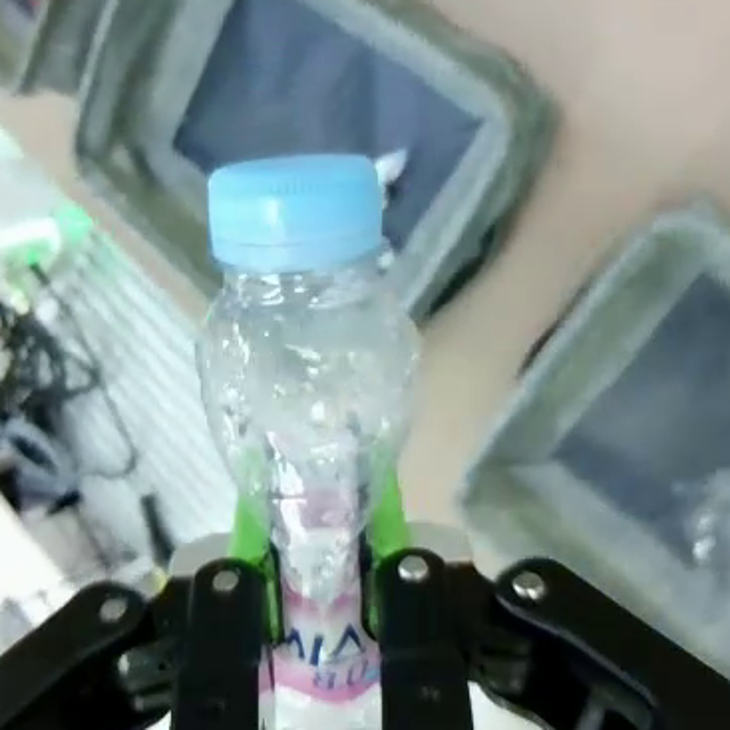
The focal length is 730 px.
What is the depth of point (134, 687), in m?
0.100
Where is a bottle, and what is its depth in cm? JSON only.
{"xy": [309, 347], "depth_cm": 11.5}
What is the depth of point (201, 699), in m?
0.084
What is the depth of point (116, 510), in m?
0.976
